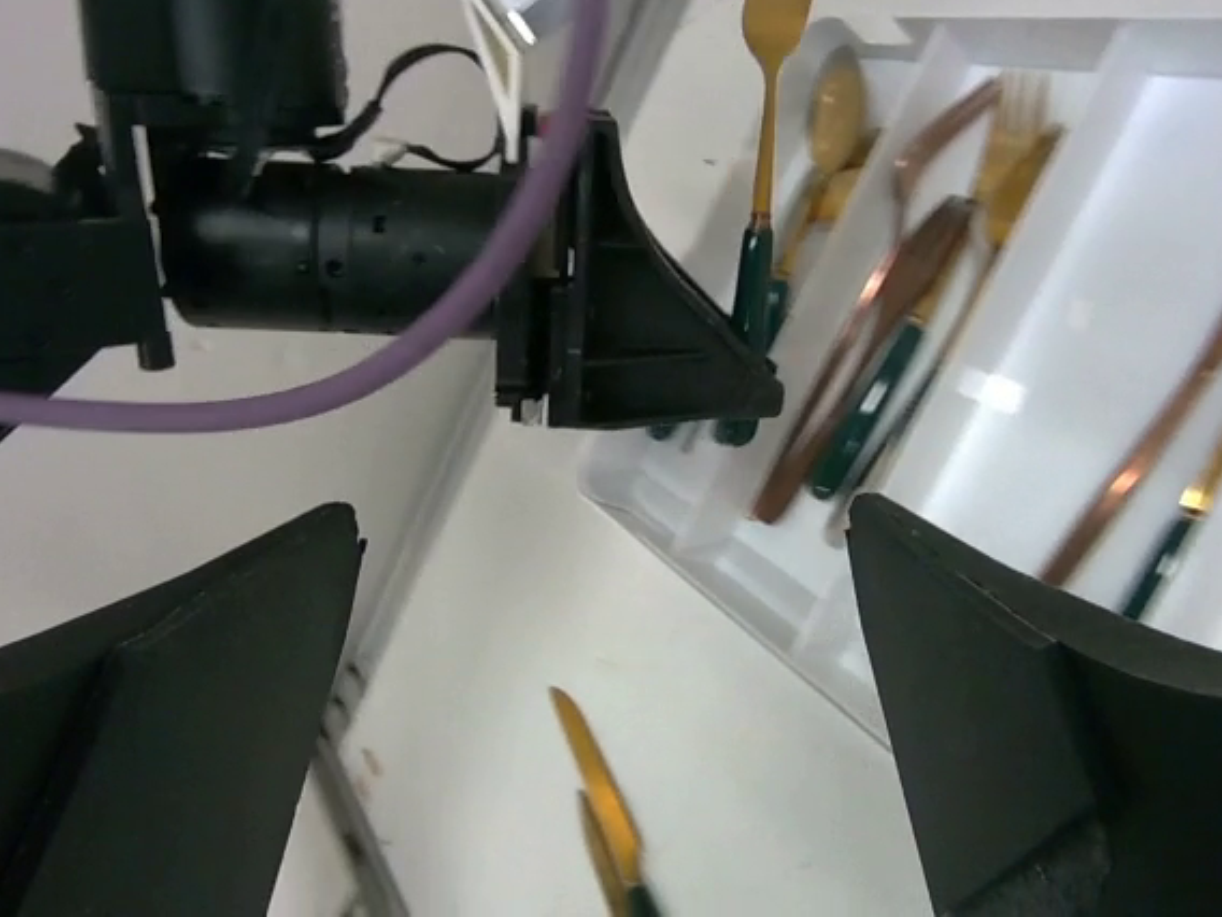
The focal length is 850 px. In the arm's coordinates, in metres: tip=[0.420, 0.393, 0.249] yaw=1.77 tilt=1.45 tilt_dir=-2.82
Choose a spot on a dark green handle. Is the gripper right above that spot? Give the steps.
Dark green handle: at (859, 422)
Spot straight below the gripper: (1073, 684)
Error right in the picture ≈ -0.054 m
Error up in the picture ≈ 0.114 m
Picture right, in the arm's axes = (cos(yaw), sin(yaw)) = (cos(1.77), sin(1.77)) = (-0.198, 0.980)
Picture up, in the arm's axes = (-sin(yaw), cos(yaw)) = (-0.980, -0.198)
Move = error right · picture right + error up · picture up = -0.054 · (-0.198, 0.980) + 0.114 · (-0.980, -0.198) = (-0.101, -0.075) m
New position = tip + move = (0.420, 0.393) + (-0.101, -0.075) = (0.319, 0.318) m
Distance to move = √((-0.101)² + (-0.075)²) = 0.126 m
Lined up (within 0.02 m)? 0.126 ≥ 0.02, so no
